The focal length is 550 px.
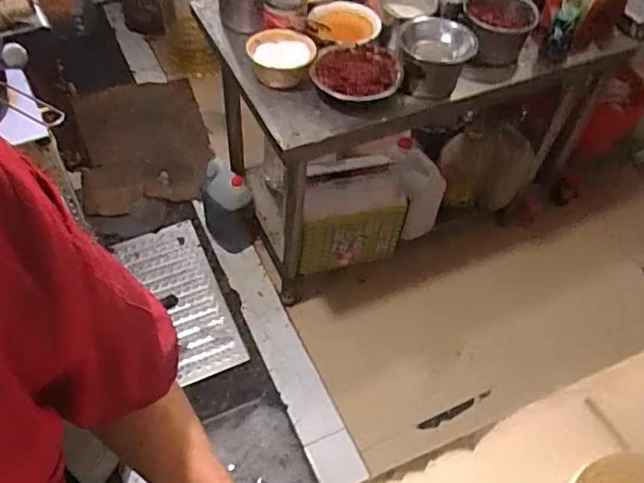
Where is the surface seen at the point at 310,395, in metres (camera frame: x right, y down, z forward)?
(-0.032, 0.437, 1.561)

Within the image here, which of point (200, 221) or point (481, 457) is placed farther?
point (200, 221)

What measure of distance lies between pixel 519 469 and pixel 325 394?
104.5 centimetres

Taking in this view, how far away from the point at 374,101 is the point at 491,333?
86.5 cm

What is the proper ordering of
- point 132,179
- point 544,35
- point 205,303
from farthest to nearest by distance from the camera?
point 132,179
point 205,303
point 544,35

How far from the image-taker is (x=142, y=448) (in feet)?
1.322

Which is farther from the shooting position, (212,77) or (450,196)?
(212,77)

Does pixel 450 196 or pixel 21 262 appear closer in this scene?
pixel 21 262

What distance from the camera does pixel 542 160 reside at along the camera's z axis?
6.572 feet

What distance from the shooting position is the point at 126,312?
0.349 meters

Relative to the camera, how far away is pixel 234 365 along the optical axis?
62.71 inches

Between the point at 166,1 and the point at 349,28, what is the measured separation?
115.3cm

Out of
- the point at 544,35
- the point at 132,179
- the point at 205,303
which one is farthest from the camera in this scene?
the point at 132,179

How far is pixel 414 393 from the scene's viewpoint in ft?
5.534

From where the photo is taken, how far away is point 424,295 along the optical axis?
1.737 metres

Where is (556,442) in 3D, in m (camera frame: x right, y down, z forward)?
(0.237, 0.203, 0.567)

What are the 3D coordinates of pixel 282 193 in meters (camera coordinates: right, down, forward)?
(-0.128, -0.155, 1.771)

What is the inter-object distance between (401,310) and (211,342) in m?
0.591

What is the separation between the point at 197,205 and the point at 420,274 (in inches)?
30.63

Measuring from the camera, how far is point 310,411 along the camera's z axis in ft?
5.034

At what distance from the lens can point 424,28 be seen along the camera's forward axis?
1.277 metres

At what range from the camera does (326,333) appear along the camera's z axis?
1.768 m

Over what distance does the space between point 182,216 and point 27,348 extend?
1.708m
